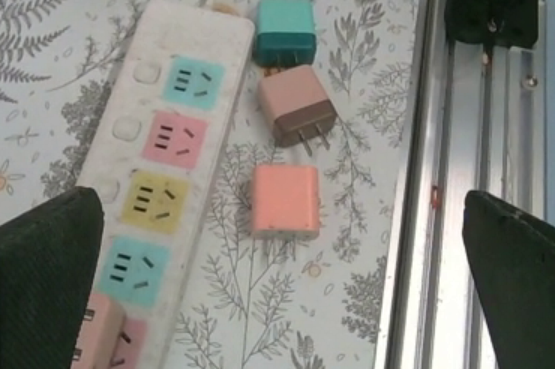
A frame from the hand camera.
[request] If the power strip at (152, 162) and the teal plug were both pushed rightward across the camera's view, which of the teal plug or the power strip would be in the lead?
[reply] The teal plug
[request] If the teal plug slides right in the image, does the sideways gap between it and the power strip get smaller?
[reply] No
